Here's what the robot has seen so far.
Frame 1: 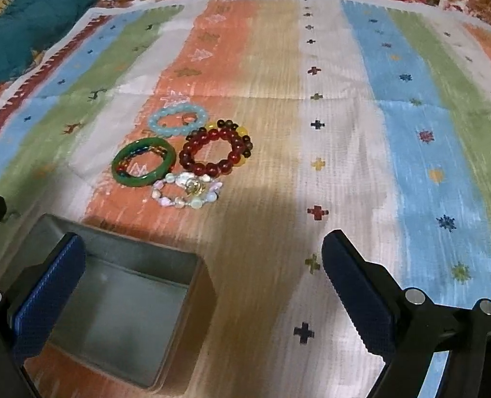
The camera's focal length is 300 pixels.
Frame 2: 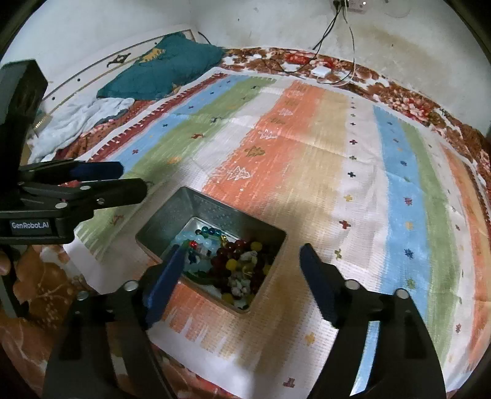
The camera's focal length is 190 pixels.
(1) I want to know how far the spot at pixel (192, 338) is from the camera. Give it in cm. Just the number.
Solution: 16.8
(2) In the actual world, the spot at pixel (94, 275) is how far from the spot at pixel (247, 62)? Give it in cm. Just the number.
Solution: 103.1
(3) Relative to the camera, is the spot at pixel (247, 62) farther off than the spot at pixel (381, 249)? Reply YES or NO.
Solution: YES
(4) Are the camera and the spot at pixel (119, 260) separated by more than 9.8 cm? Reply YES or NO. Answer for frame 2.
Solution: YES
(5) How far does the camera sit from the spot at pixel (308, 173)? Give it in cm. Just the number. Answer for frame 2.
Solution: 32.2
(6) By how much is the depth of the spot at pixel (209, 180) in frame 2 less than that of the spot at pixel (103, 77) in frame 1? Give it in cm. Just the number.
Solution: 12.6
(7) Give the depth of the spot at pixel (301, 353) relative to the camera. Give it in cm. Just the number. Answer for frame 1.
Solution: 18.8
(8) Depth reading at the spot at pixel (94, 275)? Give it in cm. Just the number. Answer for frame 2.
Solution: 20.4
